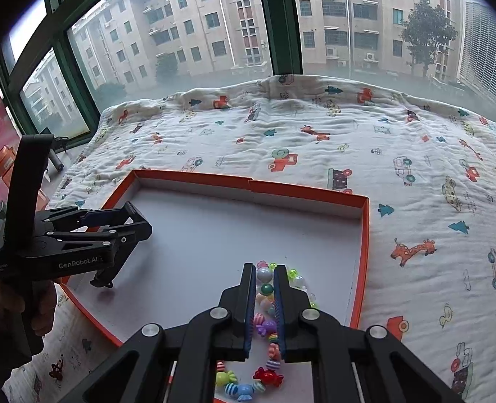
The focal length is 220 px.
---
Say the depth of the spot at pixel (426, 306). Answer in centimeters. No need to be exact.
12
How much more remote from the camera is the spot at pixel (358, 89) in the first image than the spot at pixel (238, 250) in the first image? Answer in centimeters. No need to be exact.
13
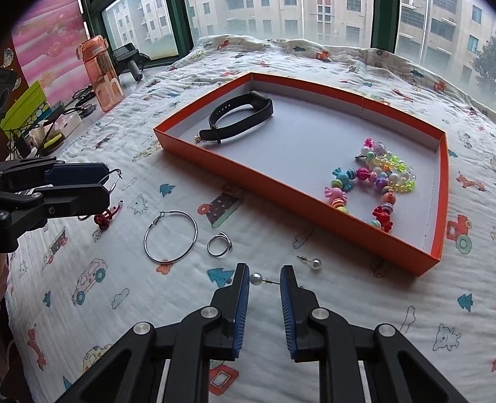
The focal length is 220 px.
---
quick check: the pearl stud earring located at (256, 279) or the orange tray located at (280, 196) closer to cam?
pearl stud earring
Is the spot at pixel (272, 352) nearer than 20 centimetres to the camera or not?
yes
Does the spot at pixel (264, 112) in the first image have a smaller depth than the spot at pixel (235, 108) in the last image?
no
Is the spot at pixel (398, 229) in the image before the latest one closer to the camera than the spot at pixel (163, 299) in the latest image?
no
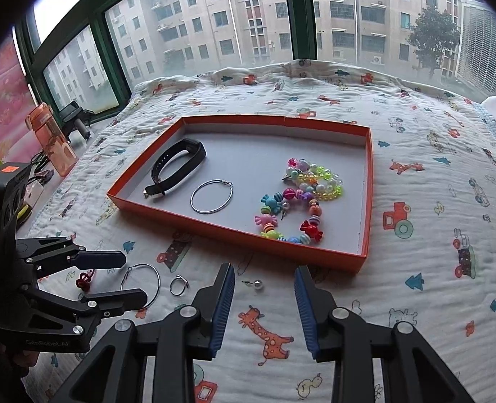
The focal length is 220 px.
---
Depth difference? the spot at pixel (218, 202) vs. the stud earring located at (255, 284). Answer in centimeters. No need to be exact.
7
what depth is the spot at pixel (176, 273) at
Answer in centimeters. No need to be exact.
19
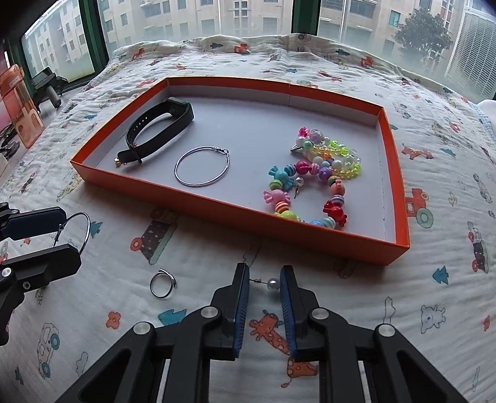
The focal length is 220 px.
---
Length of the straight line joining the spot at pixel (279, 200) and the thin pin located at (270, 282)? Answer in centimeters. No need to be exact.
6
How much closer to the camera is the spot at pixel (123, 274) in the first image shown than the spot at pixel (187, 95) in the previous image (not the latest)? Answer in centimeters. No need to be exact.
30
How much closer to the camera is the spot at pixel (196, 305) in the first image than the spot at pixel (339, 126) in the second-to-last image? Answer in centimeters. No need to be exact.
9
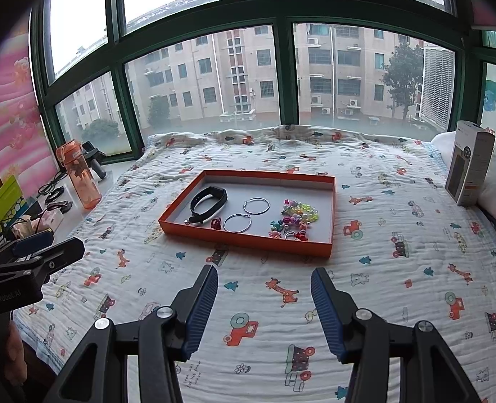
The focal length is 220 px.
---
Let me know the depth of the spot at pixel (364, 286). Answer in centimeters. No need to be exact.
25
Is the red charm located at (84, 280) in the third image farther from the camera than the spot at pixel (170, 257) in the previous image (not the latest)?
yes
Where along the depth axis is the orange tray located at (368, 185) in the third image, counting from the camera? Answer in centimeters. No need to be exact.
19
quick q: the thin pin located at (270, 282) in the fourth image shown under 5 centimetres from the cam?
no
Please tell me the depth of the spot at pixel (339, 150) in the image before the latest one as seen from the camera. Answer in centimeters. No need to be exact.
18
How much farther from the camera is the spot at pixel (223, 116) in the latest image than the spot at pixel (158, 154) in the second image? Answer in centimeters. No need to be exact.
46
